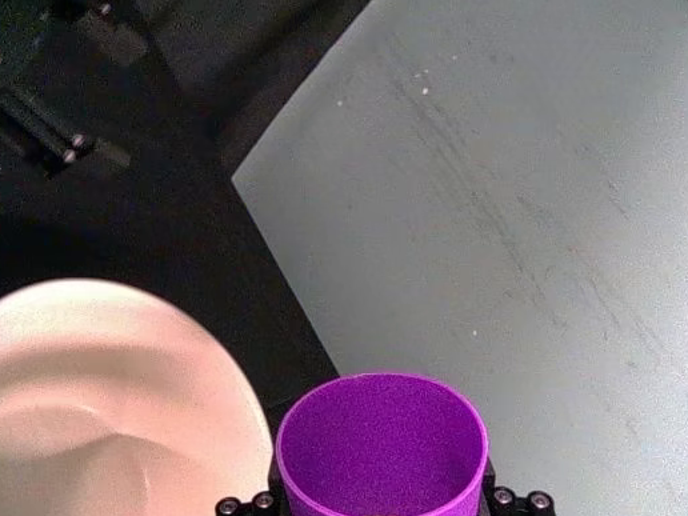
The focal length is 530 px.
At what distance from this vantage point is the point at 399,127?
787 millimetres

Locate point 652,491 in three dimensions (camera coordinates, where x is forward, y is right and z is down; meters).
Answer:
(0.601, 0.359, 0.272)

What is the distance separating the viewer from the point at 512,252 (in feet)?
2.28

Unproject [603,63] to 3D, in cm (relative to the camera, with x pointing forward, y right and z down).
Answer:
(65.4, 32.3, -24.2)

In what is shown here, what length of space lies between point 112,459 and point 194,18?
70.6cm

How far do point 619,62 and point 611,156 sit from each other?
117mm

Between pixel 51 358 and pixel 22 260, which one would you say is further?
pixel 22 260

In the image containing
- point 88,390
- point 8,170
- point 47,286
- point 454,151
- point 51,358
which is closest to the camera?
point 47,286

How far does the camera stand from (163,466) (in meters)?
0.26

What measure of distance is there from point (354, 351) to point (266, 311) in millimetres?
384

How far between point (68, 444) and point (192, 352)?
6.9 cm

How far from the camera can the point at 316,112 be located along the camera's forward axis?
864 mm

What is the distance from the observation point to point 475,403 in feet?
2.33

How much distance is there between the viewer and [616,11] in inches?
25.62

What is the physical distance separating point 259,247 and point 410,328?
0.33 m

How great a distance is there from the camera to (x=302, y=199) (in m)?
0.87

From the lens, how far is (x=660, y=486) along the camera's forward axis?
59.8cm

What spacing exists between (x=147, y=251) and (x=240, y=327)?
9.1 centimetres

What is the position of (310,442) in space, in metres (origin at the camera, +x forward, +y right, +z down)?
(0.155, -0.010, 0.055)

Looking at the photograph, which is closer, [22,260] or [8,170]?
[22,260]

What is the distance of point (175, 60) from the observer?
2.627 feet

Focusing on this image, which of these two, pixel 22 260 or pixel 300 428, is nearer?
pixel 300 428

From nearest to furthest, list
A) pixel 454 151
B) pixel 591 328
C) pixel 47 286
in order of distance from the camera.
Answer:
pixel 47 286 → pixel 591 328 → pixel 454 151
